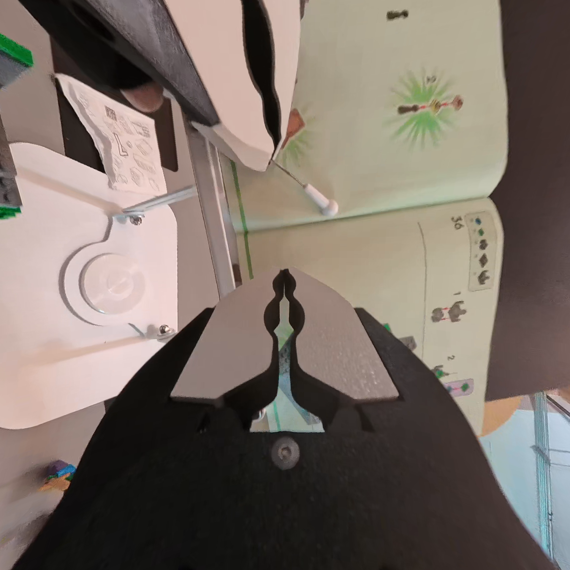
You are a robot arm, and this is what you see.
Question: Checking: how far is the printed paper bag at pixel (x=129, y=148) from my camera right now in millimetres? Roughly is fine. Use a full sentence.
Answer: From the lens, the printed paper bag at pixel (x=129, y=148) is about 271 mm away.

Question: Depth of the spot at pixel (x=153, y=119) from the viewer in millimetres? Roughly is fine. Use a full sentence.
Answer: In this image, the depth of the spot at pixel (x=153, y=119) is roughly 310 mm.

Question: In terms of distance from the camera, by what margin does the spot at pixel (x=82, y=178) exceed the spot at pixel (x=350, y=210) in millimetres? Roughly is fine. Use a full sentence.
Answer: The distance from the camera to the spot at pixel (x=82, y=178) exceeds that to the spot at pixel (x=350, y=210) by 72 mm.

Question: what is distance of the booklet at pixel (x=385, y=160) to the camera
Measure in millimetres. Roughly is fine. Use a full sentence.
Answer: Along the camera's viewing axis, the booklet at pixel (x=385, y=160) is 144 mm out.

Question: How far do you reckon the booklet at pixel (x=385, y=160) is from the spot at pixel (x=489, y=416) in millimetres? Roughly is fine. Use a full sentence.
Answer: The distance of the booklet at pixel (x=385, y=160) from the spot at pixel (x=489, y=416) is about 228 mm.

